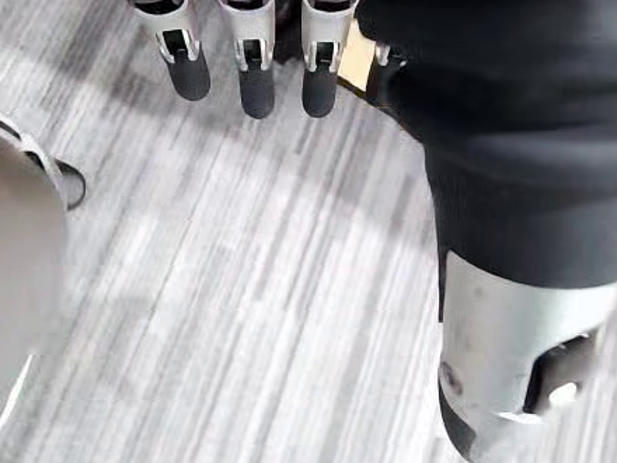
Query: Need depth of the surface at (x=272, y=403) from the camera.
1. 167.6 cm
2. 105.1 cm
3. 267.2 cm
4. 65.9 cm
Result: 4
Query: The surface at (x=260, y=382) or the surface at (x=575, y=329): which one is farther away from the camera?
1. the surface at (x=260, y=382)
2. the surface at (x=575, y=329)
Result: 1
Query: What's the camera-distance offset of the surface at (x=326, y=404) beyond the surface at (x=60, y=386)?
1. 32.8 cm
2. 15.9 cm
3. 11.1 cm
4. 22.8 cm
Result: 2
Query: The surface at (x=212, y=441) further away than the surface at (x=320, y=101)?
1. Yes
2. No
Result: 1
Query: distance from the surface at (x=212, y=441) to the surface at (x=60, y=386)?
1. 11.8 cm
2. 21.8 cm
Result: 2
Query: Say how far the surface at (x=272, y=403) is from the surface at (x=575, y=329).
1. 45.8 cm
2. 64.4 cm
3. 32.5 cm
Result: 2
